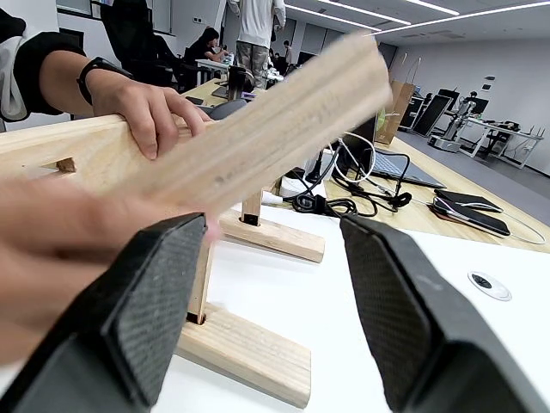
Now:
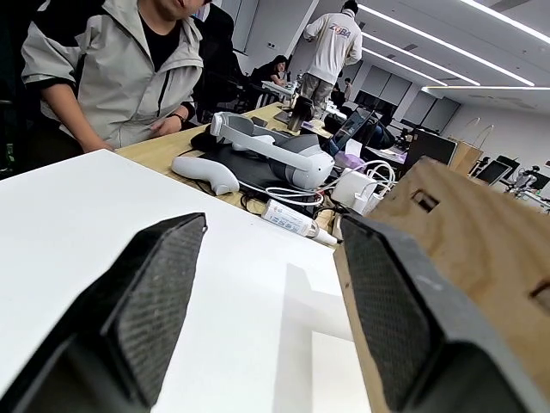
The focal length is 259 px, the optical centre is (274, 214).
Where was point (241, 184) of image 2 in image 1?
hidden
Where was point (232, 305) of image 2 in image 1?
hidden
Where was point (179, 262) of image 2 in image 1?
on the gripper
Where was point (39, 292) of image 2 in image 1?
out of view
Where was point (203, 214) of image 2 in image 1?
on the gripper
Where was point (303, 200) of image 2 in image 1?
hidden
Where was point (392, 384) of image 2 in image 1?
on the gripper
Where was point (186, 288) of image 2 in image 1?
on the gripper
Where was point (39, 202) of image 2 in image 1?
out of view
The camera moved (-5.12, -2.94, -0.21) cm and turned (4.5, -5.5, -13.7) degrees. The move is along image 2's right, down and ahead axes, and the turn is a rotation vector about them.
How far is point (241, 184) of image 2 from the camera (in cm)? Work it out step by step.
In image 1: hidden, so can't triangulate
Depth by eye ≈ 53.9 cm
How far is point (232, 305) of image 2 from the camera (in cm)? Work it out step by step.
In image 1: hidden, so can't triangulate
Depth by eye ≈ 28.8 cm
